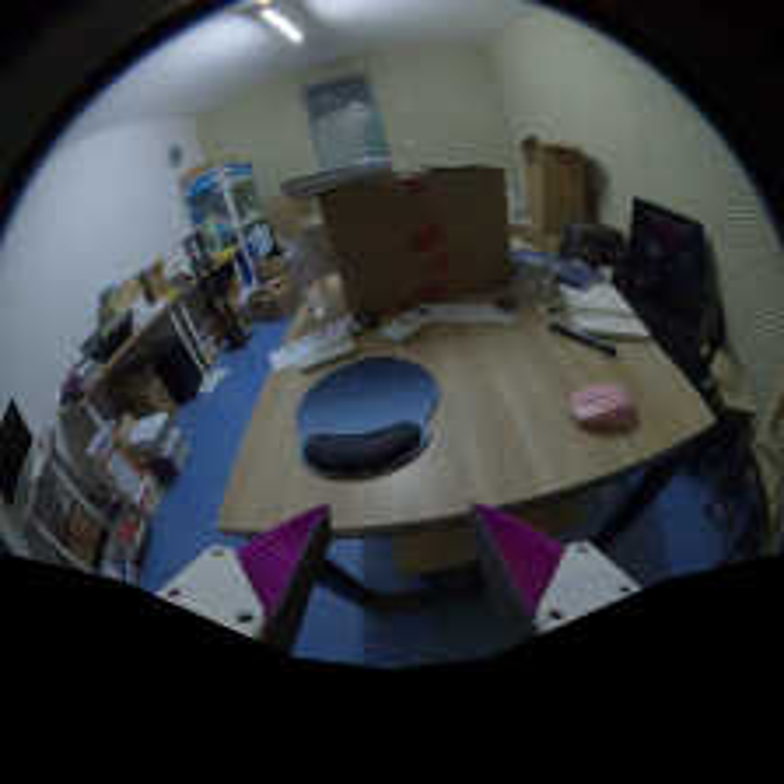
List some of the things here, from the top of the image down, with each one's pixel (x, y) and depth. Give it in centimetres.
1. cardboard box: [554, 169]; 149.0 cm
2. cardboard box: [400, 243]; 59.9 cm
3. cardboard box: [547, 243]; 189.7 cm
4. cardboard box: [155, 285]; 181.9 cm
5. cardboard box: [278, 299]; 259.6 cm
6. open notebook: [596, 309]; 53.3 cm
7. white paper sheet: [446, 313]; 65.3 cm
8. white remote control: [411, 323]; 61.3 cm
9. white remote control: [334, 351]; 59.7 cm
10. white paper sheet: [288, 355]; 65.6 cm
11. cardboard box: [138, 386]; 154.6 cm
12. pink computer mouse: [610, 407]; 32.6 cm
13. blue mouse pad: [365, 418]; 45.0 cm

